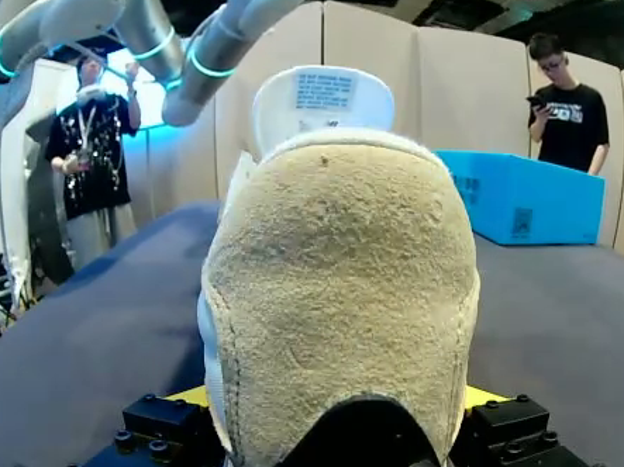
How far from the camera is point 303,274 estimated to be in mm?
55

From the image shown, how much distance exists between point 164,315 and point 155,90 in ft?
6.407

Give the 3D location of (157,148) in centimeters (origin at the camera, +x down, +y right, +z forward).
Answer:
(-60.2, -104.5, 175.6)

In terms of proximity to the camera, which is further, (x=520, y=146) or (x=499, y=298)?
(x=520, y=146)

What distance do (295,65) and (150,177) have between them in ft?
3.834

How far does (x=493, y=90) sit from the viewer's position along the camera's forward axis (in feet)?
5.106

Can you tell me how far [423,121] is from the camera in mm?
1771

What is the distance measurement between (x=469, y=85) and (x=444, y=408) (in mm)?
2123

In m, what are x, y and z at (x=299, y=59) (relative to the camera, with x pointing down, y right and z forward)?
(-1.034, -0.094, 1.537)

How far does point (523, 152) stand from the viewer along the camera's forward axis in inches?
63.21

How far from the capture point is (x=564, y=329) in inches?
6.63

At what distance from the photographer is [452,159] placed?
520mm

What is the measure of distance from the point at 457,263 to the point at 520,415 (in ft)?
0.163

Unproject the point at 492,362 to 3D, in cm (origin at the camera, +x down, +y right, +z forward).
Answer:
(8.0, 11.5, 15.1)

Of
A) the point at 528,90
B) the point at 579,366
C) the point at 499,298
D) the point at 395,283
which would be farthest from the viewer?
the point at 528,90

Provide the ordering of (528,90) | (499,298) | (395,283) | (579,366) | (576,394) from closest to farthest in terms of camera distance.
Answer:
1. (395,283)
2. (576,394)
3. (579,366)
4. (499,298)
5. (528,90)

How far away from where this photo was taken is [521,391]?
12.0 centimetres

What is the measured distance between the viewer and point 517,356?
0.151 m

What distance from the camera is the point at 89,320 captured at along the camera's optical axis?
0.701 feet

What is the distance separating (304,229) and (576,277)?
39.6 cm

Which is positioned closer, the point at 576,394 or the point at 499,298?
the point at 576,394

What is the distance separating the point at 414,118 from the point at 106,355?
1981 millimetres

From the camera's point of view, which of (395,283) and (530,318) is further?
(530,318)
